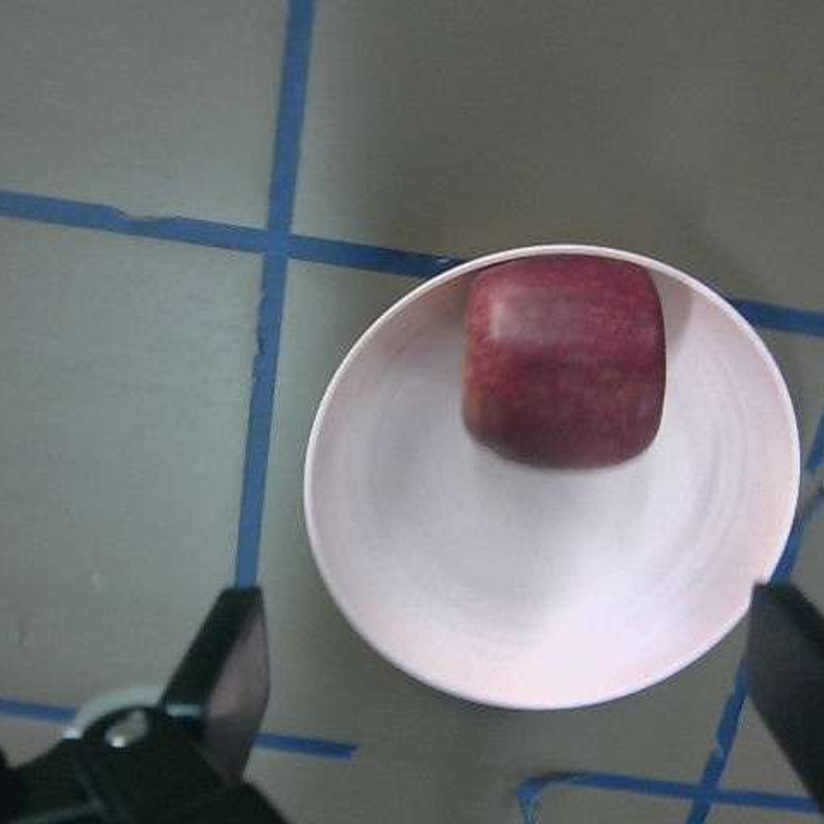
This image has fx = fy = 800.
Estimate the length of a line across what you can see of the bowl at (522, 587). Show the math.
Real size: about 19.7 cm
Edge pixels: (304, 476), (799, 476)
Apparent size = 799 - 304 = 495 px
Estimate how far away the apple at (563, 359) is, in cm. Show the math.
Real size: about 7.1 cm
Edge pixels: (563, 254), (563, 467)
Apparent size = 467 - 254 = 213 px
Distance = focal length * real size / apparent size = 800 * 7.1 / 213 = 26.7 cm
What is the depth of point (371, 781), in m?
0.408
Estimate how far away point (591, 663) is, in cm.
35.7
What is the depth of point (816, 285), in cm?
32.2
